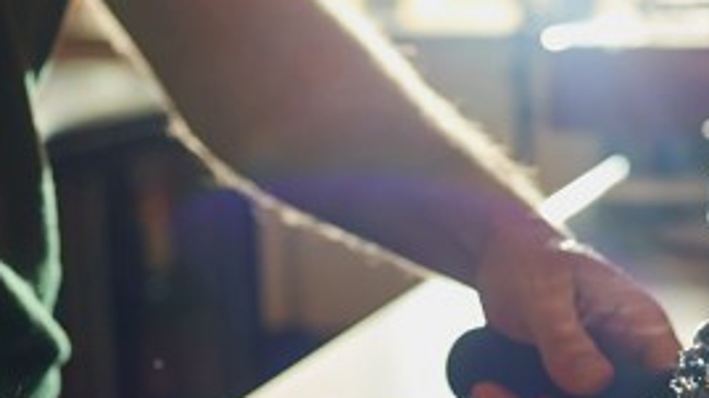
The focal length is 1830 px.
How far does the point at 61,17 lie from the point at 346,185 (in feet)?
0.77

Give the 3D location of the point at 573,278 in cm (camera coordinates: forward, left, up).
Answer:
(107, -13, -5)

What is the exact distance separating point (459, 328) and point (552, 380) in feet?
1.41

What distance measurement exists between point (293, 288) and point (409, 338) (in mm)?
3516

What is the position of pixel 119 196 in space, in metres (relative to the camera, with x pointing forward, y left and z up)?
(3.33, 0.42, 0.00)

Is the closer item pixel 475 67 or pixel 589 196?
pixel 589 196

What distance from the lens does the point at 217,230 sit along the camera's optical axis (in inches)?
142

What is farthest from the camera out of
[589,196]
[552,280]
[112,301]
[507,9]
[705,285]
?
[507,9]

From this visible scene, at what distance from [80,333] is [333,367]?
1.76m

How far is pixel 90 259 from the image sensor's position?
10.3 ft

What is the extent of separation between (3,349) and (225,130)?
297 mm

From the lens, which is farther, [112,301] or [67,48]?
[67,48]

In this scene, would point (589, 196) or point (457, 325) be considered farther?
point (589, 196)

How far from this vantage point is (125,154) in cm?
335

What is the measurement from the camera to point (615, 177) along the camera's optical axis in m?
2.13

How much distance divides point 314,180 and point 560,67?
1.18 meters

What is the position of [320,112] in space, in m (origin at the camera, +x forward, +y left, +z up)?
(1.36, 0.03, 0.06)

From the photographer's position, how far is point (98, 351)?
308cm

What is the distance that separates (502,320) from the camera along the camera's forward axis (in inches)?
43.1

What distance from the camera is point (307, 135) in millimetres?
1365

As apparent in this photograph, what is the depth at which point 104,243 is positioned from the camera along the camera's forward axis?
126 inches

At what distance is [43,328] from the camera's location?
1.22m

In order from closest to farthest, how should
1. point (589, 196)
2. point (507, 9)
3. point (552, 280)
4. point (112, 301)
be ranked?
point (552, 280)
point (589, 196)
point (112, 301)
point (507, 9)
